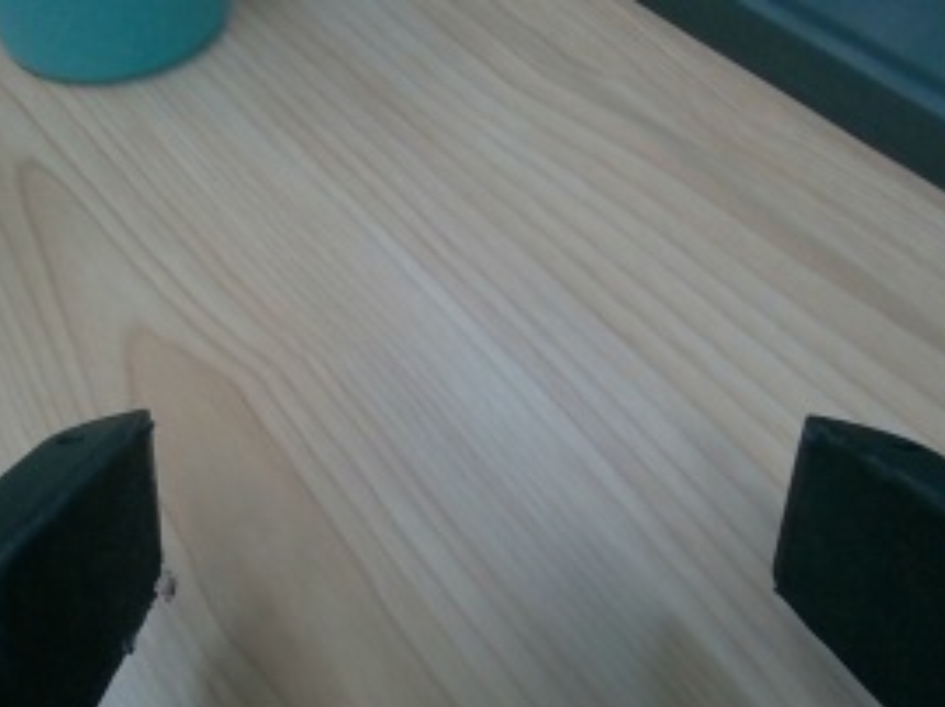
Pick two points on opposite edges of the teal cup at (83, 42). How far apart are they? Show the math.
Physical size ≈ 4.9 cm
Edges: (1, 42), (208, 42)
Size in the image = 208 − 1 = 207 px
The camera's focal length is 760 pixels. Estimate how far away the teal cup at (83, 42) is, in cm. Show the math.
Depth = focal length × physical size ÷ size in the image = 760 × 4.9 ÷ 207 = 18.0 cm
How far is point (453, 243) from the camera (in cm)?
15.9
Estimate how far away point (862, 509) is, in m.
0.077
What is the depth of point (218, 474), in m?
0.131
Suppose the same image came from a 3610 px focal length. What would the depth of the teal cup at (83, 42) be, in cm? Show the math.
Depth = focal length × physical size ÷ size in the image = 3610 × 4.9 ÷ 207 = 85.5 cm
